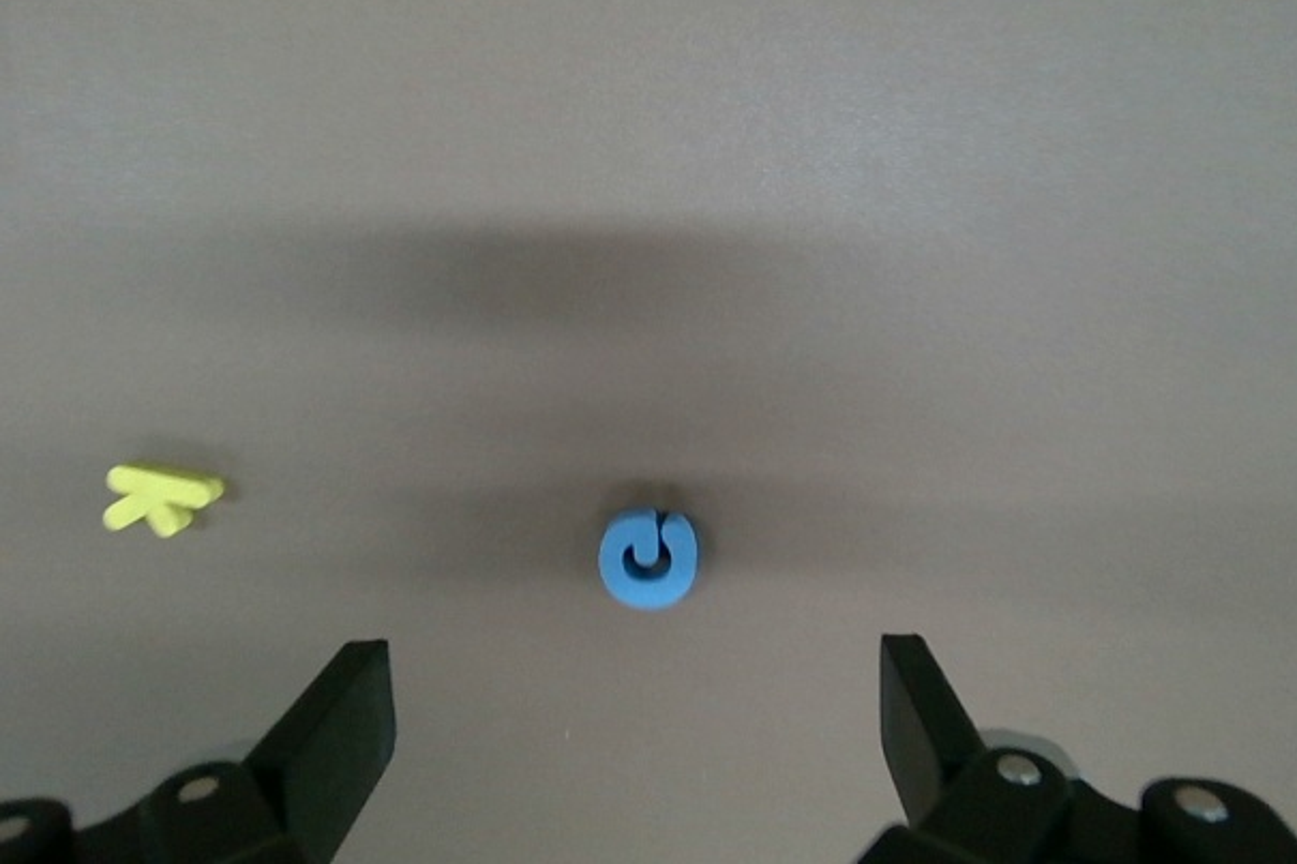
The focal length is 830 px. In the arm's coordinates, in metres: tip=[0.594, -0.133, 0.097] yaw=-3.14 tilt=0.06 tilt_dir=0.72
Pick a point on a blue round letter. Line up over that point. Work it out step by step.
Blue round letter: at (646, 558)
Going straight down, the gripper lands at: (668, 488)
Offset right in the picture ≈ -0.007 m
Offset up in the picture ≈ -0.021 m
Picture right, in the arm's axes = (cos(yaw), sin(yaw)) = (cos(-3.14), sin(-3.14)) = (-1.000, -0.002)
Picture up, in the arm's axes = (-sin(yaw), cos(yaw)) = (0.002, -1.000)
Move = offset right × picture right + offset up × picture up = -0.007 × (-1.000, -0.002) + (-0.021) × (0.002, -1.000) = (0.007, 0.021) m
New position = tip + move = (0.594, -0.133) + (0.007, 0.021) = (0.601, -0.112) m
Distance to move = √(0.007² + 0.021²) = 0.022 m
Lined up before the move (within 0.02 m)? 0.022 ≥ 0.02, so no
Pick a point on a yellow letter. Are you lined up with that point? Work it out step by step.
Yellow letter: at (161, 500)
Going straight down, the gripper lands at: (668, 488)
Offset right in the picture ≈ -0.164 m
Offset up in the picture ≈ -0.002 m
Picture right, in the arm's axes = (cos(yaw), sin(yaw)) = (cos(-3.14), sin(-3.14)) = (-1.000, -0.002)
Picture up, in the arm's axes = (-sin(yaw), cos(yaw)) = (0.002, -1.000)
Move = offset right × picture right + offset up × picture up = -0.164 × (-1.000, -0.002) + (-0.002) × (0.002, -1.000) = (0.164, 0.002) m
New position = tip + move = (0.594, -0.133) + (0.164, 0.002) = (0.758, -0.131) m
Distance to move = √(0.164² + 0.002²) = 0.164 m
Lined up (within 0.02 m)? 0.164 ≥ 0.02, so no
